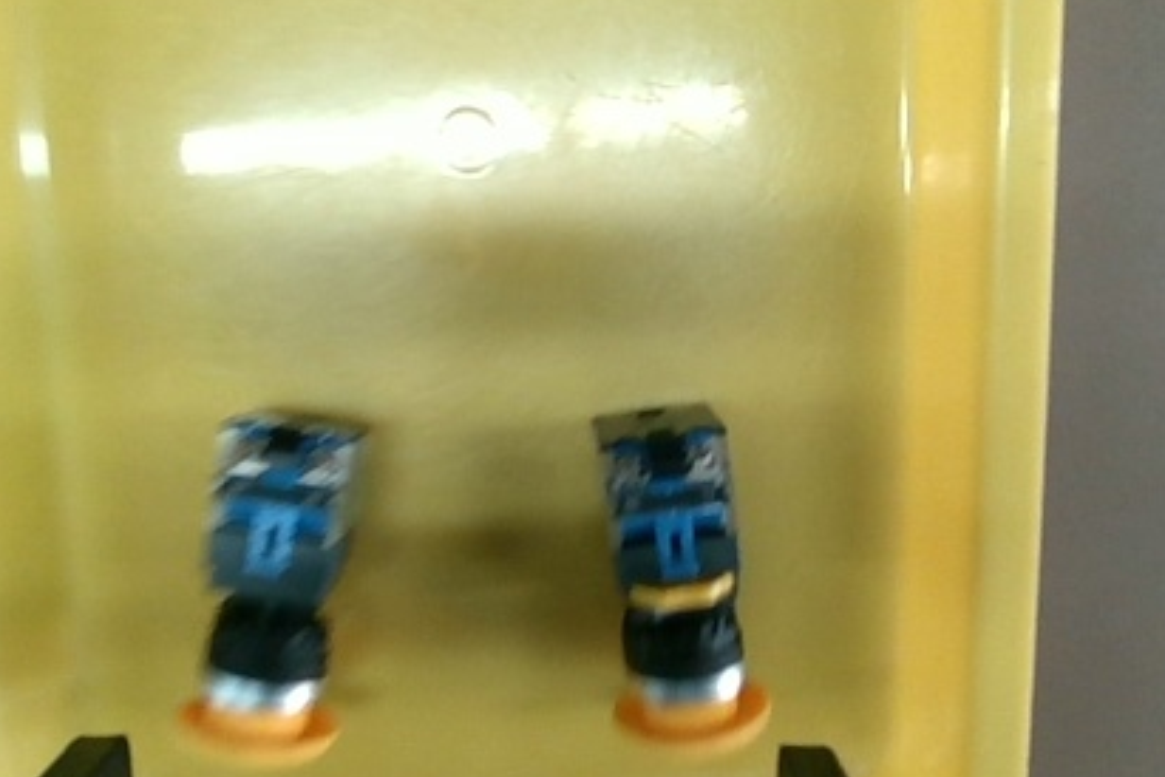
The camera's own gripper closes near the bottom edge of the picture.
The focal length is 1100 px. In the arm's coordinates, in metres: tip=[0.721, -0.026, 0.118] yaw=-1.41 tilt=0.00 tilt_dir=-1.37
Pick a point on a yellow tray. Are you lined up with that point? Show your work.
Yellow tray: at (463, 69)
Spot straight below the gripper: (488, 550)
Offset right in the image ≈ -0.004 m
Offset up in the image ≈ 0.121 m
Image right, in the arm's axes = (cos(yaw), sin(yaw)) = (cos(-1.41), sin(-1.41)) = (0.160, -0.987)
Image up, in the arm's axes = (-sin(yaw), cos(yaw)) = (0.987, 0.160)
Move = offset right × image right + offset up × image up = -0.004 × (0.160, -0.987) + 0.121 × (0.987, 0.160) = (0.119, 0.023) m
Target = tip + move = (0.721, -0.026) + (0.119, 0.023) = (0.840, -0.003) m
Distance to move = √(0.119² + 0.023²) = 0.121 m
Lined up (within 0.02 m)? 0.121 ≥ 0.02, so no
